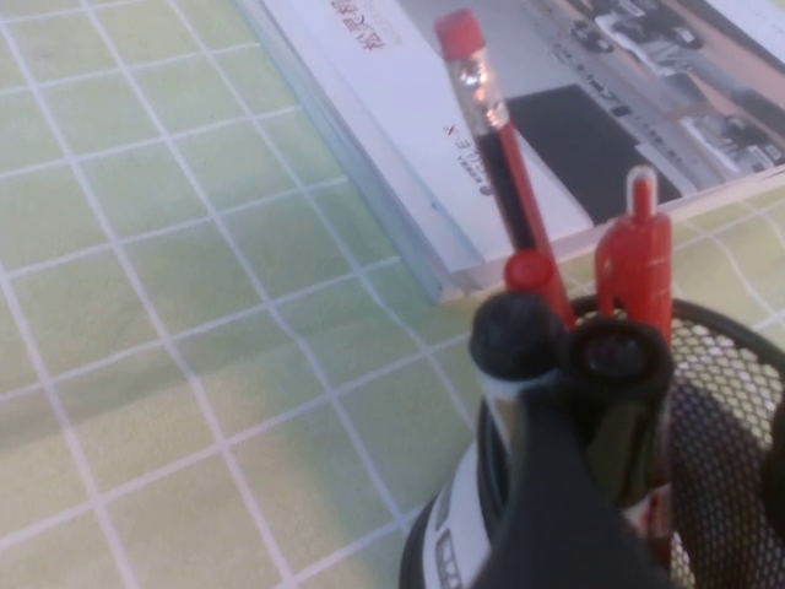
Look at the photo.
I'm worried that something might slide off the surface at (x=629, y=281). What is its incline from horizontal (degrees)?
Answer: ~74 deg.
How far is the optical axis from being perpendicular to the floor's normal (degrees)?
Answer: ~51 deg.
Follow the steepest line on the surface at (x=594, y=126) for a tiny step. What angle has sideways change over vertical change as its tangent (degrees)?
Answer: ~88 deg.
